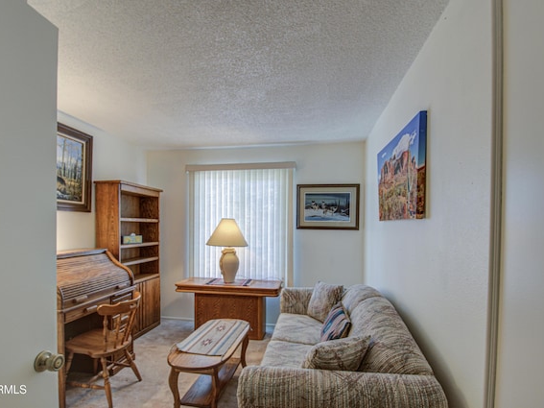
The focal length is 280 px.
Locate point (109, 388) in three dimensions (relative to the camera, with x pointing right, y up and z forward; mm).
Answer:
(-1224, -1388, 2095)

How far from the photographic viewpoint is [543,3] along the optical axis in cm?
78

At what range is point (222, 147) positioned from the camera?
4.05 m

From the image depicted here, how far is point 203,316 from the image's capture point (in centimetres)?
347

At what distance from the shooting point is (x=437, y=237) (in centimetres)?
141

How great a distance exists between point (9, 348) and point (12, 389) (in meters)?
0.12

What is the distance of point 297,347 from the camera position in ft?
7.35

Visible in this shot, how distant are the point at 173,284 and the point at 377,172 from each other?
3.19 m

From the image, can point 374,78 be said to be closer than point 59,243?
Yes

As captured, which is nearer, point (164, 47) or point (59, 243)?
point (164, 47)

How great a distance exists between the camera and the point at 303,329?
2.56 metres

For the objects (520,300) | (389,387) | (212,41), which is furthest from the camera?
(212,41)

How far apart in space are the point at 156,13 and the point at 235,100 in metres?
1.09

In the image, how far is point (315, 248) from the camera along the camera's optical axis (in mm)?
3821

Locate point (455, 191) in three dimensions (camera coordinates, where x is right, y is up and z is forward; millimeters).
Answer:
(790, 54, 1237)

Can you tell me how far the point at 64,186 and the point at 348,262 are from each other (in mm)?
3359

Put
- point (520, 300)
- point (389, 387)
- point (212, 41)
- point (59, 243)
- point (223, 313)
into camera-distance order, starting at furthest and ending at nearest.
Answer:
point (223, 313) → point (59, 243) → point (212, 41) → point (389, 387) → point (520, 300)

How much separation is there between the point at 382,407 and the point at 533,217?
0.95 metres

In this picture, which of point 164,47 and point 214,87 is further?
point 214,87

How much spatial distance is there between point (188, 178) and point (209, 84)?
7.20 ft

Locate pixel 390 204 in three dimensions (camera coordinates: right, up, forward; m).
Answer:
(0.91, -0.01, 2.18)

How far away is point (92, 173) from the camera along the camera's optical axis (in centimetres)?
314

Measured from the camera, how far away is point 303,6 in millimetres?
1301
